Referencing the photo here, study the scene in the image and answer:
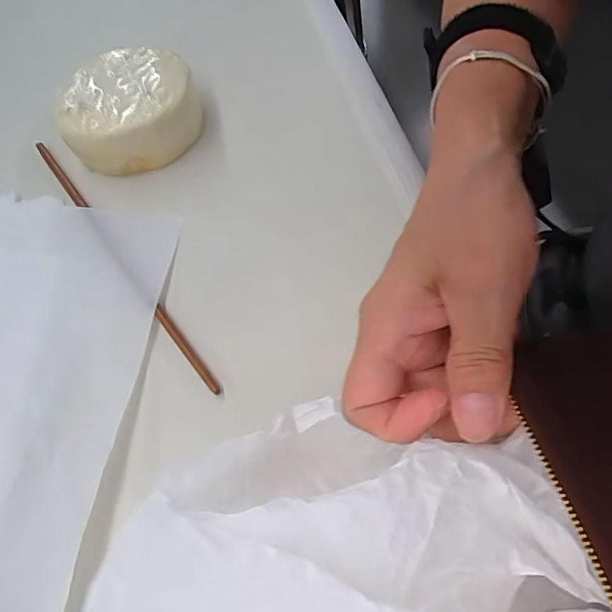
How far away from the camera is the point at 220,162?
0.333m

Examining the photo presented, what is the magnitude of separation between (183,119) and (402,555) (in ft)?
0.969

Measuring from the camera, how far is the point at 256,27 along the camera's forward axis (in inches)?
18.56

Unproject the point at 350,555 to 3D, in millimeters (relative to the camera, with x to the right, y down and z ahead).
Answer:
(13, 72, 140)

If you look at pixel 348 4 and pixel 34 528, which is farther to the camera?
pixel 348 4

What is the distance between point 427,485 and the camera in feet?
0.491

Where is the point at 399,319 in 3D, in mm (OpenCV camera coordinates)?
(34, 5, 176)

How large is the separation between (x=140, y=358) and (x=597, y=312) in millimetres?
230

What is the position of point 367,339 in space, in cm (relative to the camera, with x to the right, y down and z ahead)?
(2.2, 1.2, 17.9)

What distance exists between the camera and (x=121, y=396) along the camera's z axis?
0.827ft

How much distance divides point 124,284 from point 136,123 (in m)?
0.108

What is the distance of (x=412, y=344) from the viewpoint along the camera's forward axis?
0.180m

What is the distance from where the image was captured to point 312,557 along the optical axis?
0.456ft

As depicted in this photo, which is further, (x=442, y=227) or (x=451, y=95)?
(x=451, y=95)

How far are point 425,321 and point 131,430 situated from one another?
0.507 ft

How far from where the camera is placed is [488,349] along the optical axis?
6.55 inches

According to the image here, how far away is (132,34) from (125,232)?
739 millimetres

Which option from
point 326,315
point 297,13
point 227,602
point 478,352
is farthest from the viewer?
point 297,13

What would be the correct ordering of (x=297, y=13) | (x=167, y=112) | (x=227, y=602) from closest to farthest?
(x=227, y=602) < (x=167, y=112) < (x=297, y=13)

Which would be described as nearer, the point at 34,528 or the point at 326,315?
the point at 34,528

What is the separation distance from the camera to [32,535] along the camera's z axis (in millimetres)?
212

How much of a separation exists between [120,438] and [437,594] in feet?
0.532

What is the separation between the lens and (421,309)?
0.578 feet
